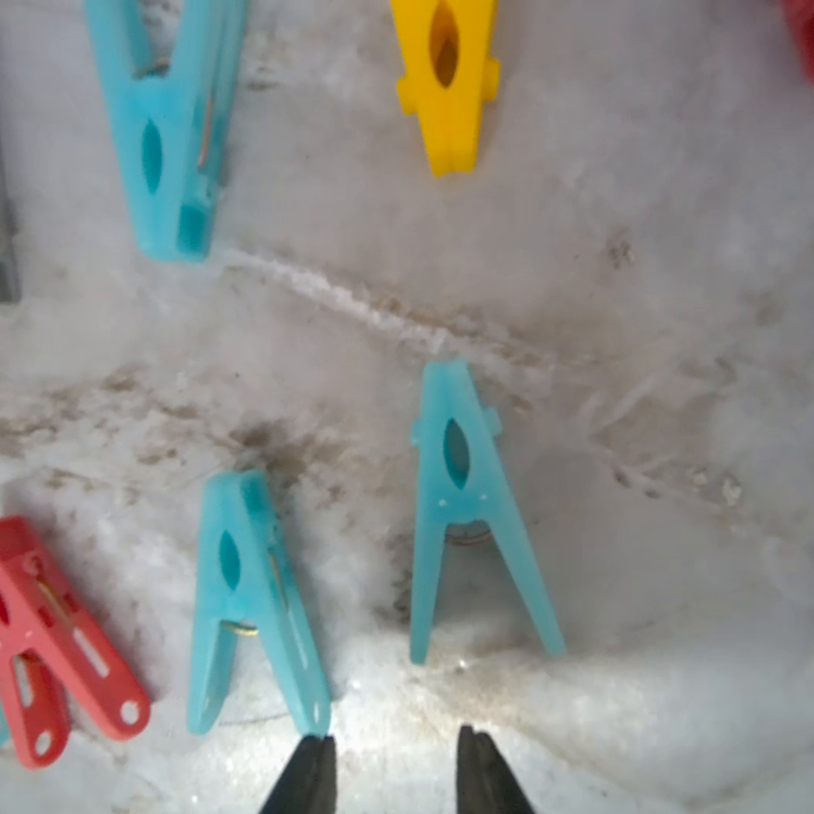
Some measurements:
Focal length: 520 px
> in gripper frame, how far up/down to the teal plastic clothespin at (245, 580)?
2.2 centimetres up
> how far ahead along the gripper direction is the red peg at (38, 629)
About 2.4 centimetres
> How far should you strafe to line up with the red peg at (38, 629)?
8.0 centimetres left
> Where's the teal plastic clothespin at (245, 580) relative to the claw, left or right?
Left
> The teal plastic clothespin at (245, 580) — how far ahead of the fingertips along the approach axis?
About 2.1 centimetres
